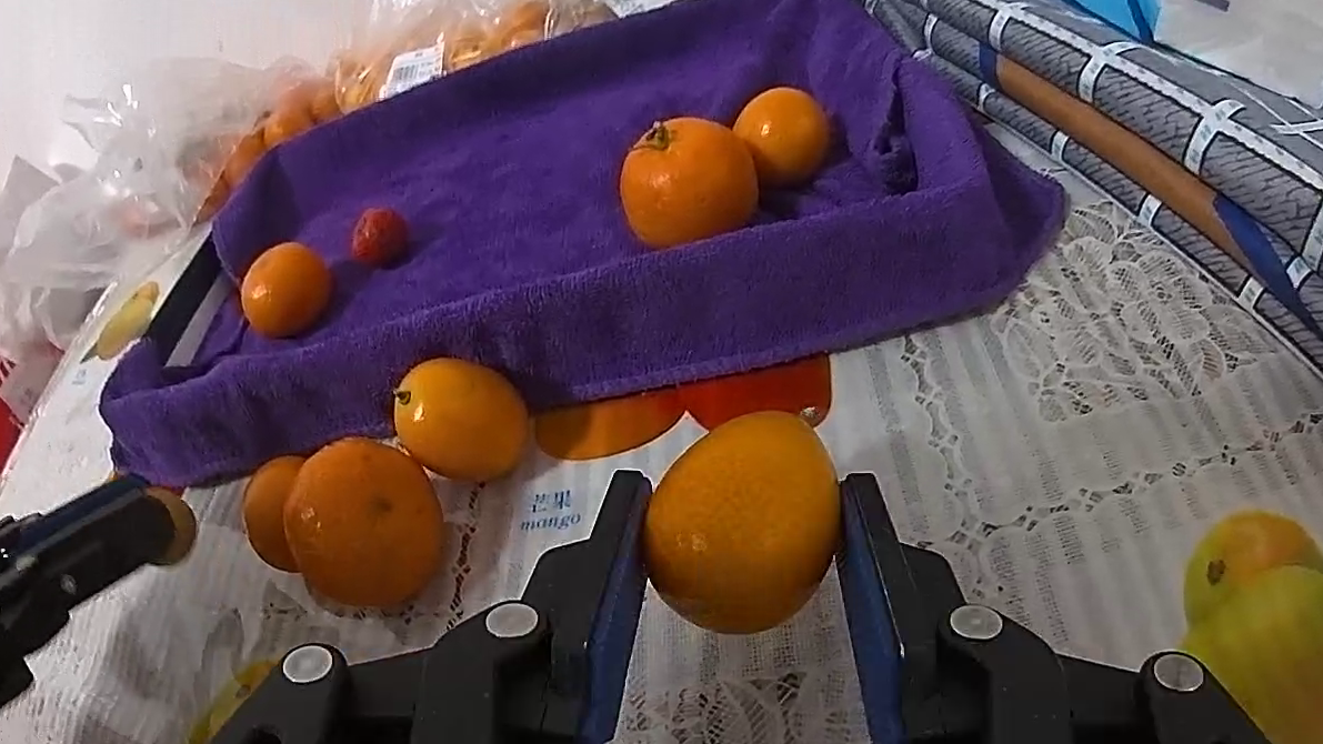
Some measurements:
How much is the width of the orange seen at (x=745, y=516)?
Looks like 0.031 metres.

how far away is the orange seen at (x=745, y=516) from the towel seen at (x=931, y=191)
0.098 metres

